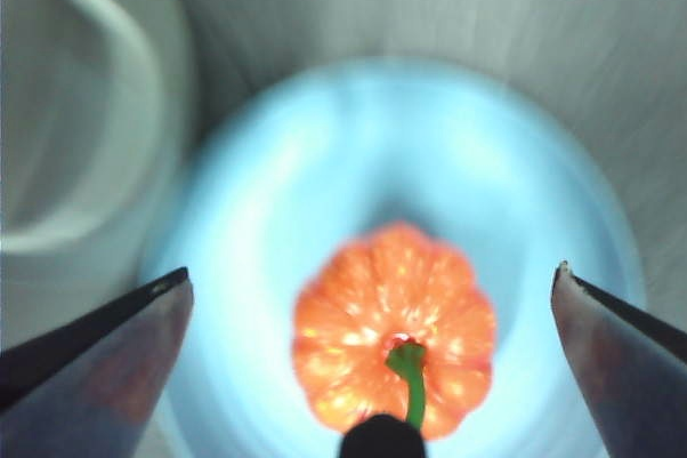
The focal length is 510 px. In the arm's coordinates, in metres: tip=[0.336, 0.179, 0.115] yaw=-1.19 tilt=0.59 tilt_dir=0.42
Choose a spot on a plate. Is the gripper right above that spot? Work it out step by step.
Plate: pixel (536, 207)
Going straight down, the gripper lands at: (376, 284)
Offset right in the picture ~ 0.070 m
Offset up in the picture ~ 0.035 m
Picture right, in the arm's axes = (cos(yaw), sin(yaw)) = (cos(-1.19), sin(-1.19)) = (0.372, -0.928)
Picture up, in the arm's axes = (-sin(yaw), cos(yaw)) = (0.928, 0.372)
Move = offset right * picture right + offset up * picture up = 0.070 * (0.372, -0.928) + 0.035 * (0.928, 0.372) = (0.059, -0.052) m
New position = tip + move = (0.336, 0.179) + (0.059, -0.052) = (0.395, 0.127) m
Length of the move = sqrt(0.059**2 + (-0.052)**2) = 0.079 m
Lined up (within 0.02 m)? 0.079 >= 0.02, so no
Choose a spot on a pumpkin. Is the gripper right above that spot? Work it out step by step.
Pumpkin: pixel (396, 327)
Going straight down, the gripper lands at: (376, 284)
Offset right in the picture ~ 0.006 m
Offset up in the picture ~ -0.013 m
Picture right, in the arm's axes = (cos(yaw), sin(yaw)) = (cos(-1.19), sin(-1.19)) = (0.372, -0.928)
Picture up, in the arm's axes = (-sin(yaw), cos(yaw)) = (0.928, 0.372)
Move = offset right * picture right + offset up * picture up = 0.006 * (0.372, -0.928) + (-0.013) * (0.928, 0.372) = (-0.010, -0.010) m
New position = tip + move = (0.336, 0.179) + (-0.010, -0.010) = (0.326, 0.169) m
Length of the move = sqrt((-0.010)**2 + (-0.010)**2) = 0.014 m
Lined up (within 0.02 m)? 0.014 < 0.02, so yes
